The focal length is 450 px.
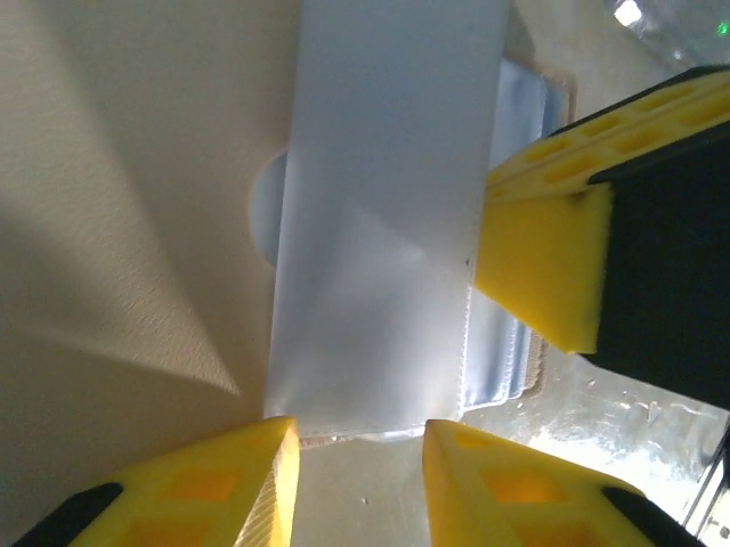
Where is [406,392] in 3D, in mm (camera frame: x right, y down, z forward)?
(13, 30, 115)

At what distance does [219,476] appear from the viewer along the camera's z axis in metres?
0.072

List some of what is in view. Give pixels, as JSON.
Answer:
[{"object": "clear bluish sleeve", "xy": [388, 204]}]

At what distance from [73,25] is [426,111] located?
0.073 metres

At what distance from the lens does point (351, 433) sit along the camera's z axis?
0.108 meters

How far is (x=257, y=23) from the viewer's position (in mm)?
86

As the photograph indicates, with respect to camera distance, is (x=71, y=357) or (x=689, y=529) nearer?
(x=71, y=357)

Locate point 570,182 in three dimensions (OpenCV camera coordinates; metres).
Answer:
(0.037, -0.017, 0.078)

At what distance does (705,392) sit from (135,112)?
0.368ft

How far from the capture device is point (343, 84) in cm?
9.8

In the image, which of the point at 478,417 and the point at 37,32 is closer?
the point at 37,32

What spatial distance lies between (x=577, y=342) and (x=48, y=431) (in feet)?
0.306

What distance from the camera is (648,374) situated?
82mm

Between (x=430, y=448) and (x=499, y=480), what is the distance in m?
0.018

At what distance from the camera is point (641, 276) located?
0.075 m

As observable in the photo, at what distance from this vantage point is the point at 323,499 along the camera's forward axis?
109 millimetres

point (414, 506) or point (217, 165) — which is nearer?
point (217, 165)

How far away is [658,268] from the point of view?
0.241ft
